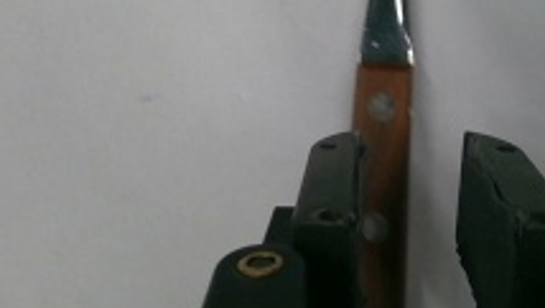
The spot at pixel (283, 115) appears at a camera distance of 133 millimetres.
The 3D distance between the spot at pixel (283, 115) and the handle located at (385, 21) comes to 33 millimetres.
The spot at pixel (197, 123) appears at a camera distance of 137 millimetres.
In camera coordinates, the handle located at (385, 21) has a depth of 127 millimetres.
